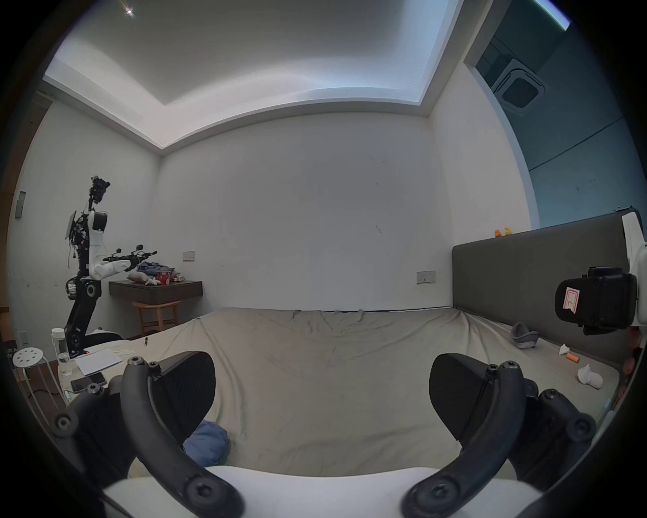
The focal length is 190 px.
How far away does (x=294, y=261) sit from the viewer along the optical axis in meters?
1.524

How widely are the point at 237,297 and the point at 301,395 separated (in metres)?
1.302

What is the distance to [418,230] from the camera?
4.681 feet

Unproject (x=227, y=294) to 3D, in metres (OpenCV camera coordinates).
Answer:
(-0.861, 0.315, 1.574)

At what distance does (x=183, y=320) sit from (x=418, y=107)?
3213 millimetres

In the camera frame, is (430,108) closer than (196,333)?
No

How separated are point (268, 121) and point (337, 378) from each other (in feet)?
7.247

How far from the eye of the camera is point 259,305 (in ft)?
5.060

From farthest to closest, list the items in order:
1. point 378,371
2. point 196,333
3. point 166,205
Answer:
1. point 166,205
2. point 196,333
3. point 378,371

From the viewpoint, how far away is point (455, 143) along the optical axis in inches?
44.58

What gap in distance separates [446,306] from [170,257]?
2.744m

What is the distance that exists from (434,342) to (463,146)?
139.5cm

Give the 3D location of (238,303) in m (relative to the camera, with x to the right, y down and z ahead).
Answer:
(-0.753, 0.386, 1.562)

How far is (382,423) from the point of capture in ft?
1.081

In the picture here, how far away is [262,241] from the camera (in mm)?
1556

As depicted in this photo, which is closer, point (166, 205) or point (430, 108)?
point (430, 108)

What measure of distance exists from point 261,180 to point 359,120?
43.10 inches

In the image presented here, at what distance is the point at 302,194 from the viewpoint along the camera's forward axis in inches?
60.52

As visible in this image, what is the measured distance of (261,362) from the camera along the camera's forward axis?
0.657 metres

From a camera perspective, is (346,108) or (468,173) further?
(346,108)

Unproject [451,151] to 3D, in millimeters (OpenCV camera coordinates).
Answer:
(1081, -918, 1223)

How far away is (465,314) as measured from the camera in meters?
1.046

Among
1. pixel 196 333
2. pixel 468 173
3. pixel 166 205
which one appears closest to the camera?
pixel 196 333
